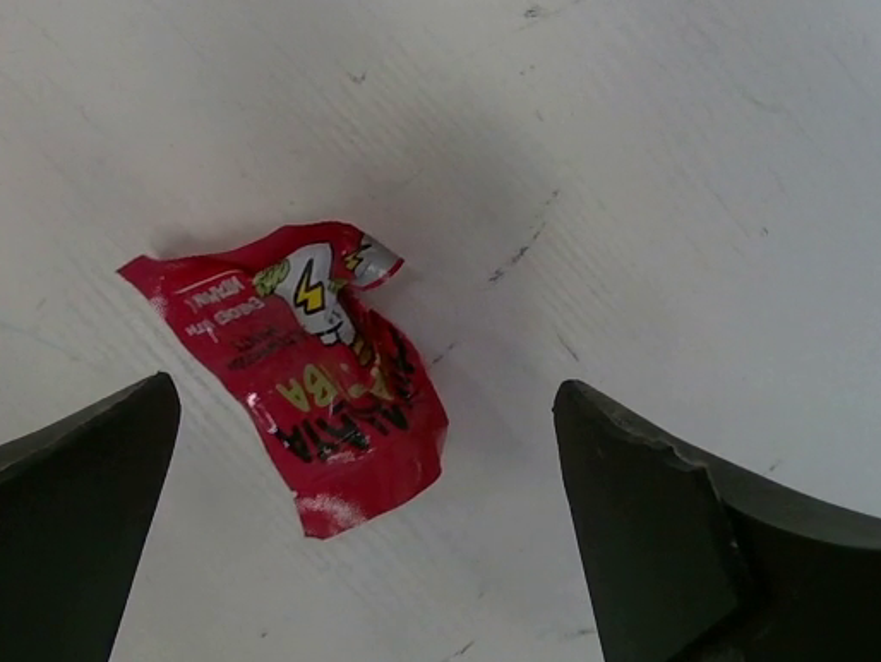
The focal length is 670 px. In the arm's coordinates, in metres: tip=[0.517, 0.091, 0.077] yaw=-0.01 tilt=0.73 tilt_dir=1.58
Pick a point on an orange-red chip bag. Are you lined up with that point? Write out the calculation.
Orange-red chip bag: at (336, 393)
Going straight down, the gripper lands at: (371, 363)
Offset right in the image ≈ -0.010 m
Offset up in the image ≈ -0.011 m
Image right, in the arm's axes = (cos(yaw), sin(yaw)) = (cos(-0.01), sin(-0.01)) = (1.000, -0.010)
Image up, in the arm's axes = (-sin(yaw), cos(yaw)) = (0.010, 1.000)
Move = offset right × image right + offset up × image up = -0.010 × (1.000, -0.010) + (-0.011) × (0.010, 1.000) = (-0.010, -0.011) m
Goal = tip + move = (0.517, 0.091) + (-0.010, -0.011) = (0.507, 0.080) m
Length of the move = √((-0.010)² + (-0.011)²) = 0.015 m
Lined up (within 0.02 m)? 0.015 < 0.02, so yes
